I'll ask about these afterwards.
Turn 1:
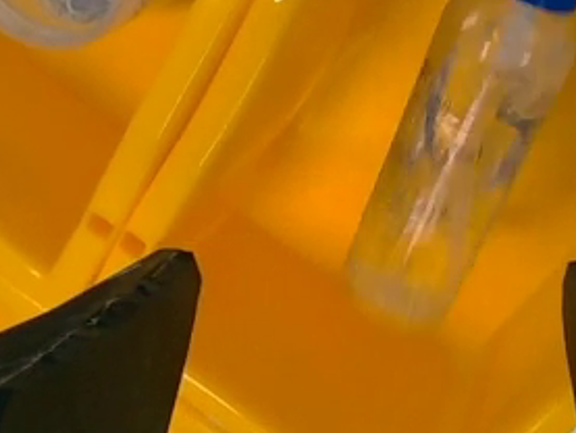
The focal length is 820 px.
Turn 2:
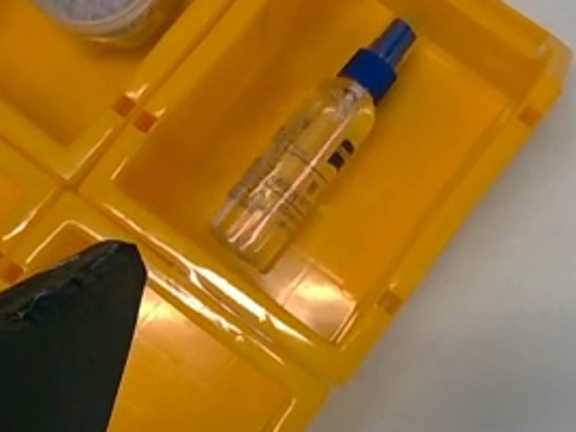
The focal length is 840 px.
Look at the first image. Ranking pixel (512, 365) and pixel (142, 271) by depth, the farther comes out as pixel (512, 365).
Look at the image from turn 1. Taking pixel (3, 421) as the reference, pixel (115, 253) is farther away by 0.13 metres.
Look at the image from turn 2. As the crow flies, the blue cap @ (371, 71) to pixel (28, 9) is 0.16 metres.
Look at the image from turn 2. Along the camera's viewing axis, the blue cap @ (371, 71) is 0.37 metres out.
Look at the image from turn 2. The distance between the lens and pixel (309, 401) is 0.30 metres.
